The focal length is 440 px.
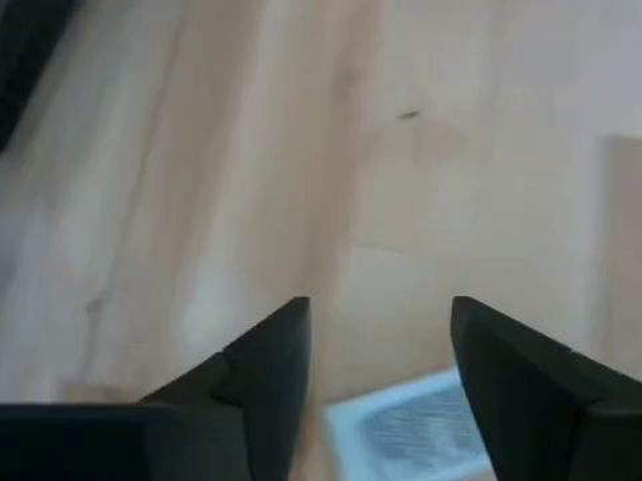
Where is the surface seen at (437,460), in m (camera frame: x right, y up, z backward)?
(0.036, -0.068, -0.132)

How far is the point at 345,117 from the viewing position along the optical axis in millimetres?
158

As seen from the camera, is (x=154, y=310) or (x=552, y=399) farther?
(x=154, y=310)

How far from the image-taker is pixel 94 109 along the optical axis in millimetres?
162

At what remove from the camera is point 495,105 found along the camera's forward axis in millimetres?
157

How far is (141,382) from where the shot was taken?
0.141 meters

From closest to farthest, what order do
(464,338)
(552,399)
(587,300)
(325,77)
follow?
(552,399) → (464,338) → (587,300) → (325,77)

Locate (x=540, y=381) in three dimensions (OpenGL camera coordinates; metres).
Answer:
(0.034, -0.022, -0.064)

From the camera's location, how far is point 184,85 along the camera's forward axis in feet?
0.535

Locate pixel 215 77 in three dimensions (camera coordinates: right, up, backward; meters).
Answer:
(-0.039, 0.061, -0.163)

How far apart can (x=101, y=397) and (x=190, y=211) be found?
0.217 feet

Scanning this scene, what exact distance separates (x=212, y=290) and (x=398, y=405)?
71mm

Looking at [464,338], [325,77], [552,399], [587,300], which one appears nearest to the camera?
[552,399]

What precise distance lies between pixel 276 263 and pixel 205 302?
0.027 metres

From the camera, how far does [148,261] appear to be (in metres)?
0.150

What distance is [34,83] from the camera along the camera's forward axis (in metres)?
0.164

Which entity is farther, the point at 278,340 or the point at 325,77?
the point at 325,77

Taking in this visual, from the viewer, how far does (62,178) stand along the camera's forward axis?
157 mm

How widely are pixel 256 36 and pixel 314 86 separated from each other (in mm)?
30

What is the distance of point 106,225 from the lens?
15.3 centimetres

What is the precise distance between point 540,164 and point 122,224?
0.489ft

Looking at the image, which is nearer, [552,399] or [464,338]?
[552,399]

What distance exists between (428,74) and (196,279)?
0.112 m
